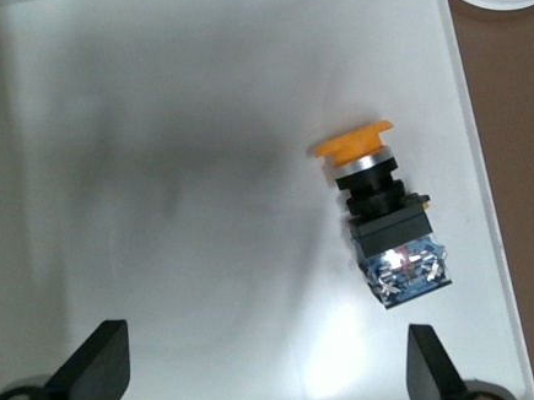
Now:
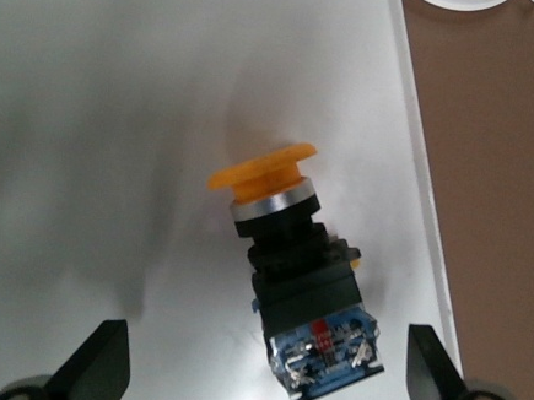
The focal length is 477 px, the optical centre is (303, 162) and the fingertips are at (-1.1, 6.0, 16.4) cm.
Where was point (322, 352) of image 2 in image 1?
[405, 269]
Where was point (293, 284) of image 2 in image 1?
[381, 221]
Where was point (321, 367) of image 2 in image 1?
[404, 280]
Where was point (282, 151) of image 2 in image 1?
[368, 126]
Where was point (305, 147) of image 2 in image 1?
[384, 123]
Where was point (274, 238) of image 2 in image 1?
[365, 189]
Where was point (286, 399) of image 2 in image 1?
[380, 303]
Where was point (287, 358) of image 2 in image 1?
[380, 274]
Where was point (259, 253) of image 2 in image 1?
[354, 200]
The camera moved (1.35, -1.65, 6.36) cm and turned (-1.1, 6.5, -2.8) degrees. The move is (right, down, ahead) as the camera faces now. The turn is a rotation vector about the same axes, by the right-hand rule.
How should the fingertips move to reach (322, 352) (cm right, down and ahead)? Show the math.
Match in image 1: (405, 269)
Lens distortion: small
Without the rotation = (405, 269) rotated by (1.1, -6.5, 2.8) degrees = (344, 261)
Parallax in y = 261 - 352 = -91 px
Pixels from centre = 261 - 162 = 99 px
Depth = (focal length * move down - pixels from centre * move ahead) / parallax = (477 * (-1.65) - 99 * 6.36) / (-91) = (-787.05 - 629.64) / (-91) = -1416.69 / (-91) = 15.6 cm
Right of the camera = (x - centre x) * depth / focal length = (322 - 303) * 15.6 / 477 = 0.6 cm
Down from the camera = (y - centre y) * depth / focal length = (352 - 162) * 15.6 / 477 = 6.2 cm
From the fingertips = (right, down, depth) - fingertips = (0.6, 6.2, 15.6) - (-1.1, 6.0, 16.4) = (1.7, 0.2, -0.8) cm
Would the fingertips close on that exact spot? yes
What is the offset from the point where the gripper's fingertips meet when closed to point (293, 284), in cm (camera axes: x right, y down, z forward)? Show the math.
Match in image 1: (381, 221)
Lens distortion: small
Without the rotation = (381, 221) rotated by (1.1, -6.5, 2.8) degrees = (323, 213)
Parallax in y = 213 - 284 = -71 px
Pixels from centre = 213 - 162 = 51 px
Depth = (focal length * move down - pixels from centre * move ahead) / parallax = (477 * (-1.65) - 51 * 6.36) / (-71) = (-787.05 - 324.36) / (-71) = -1111.41 / (-71) = 15.7 cm
Right of the camera = (x - centre x) * depth / focal length = (293 - 303) * 15.7 / 477 = -0.3 cm
Down from the camera = (y - centre y) * depth / focal length = (284 - 162) * 15.7 / 477 = 4.0 cm
From the fingertips = (right, down, depth) - fingertips = (-0.3, 4.0, 15.7) - (-1.1, 6.0, 16.4) = (0.8, -2.0, -0.7) cm
Would the fingertips close on that exact spot? no
